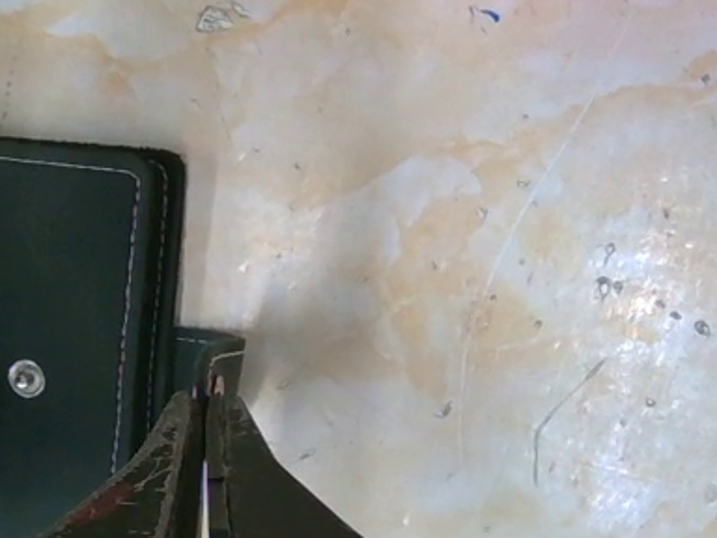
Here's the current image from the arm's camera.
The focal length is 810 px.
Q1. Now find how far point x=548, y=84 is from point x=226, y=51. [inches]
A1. about 2.7 inches

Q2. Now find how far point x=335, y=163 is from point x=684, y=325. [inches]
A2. about 3.1 inches

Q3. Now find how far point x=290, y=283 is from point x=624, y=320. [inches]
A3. about 2.8 inches

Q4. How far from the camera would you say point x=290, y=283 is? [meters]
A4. about 0.184 meters

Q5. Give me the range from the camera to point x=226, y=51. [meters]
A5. about 0.179 meters

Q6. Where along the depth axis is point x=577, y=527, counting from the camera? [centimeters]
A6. about 18.5 centimeters

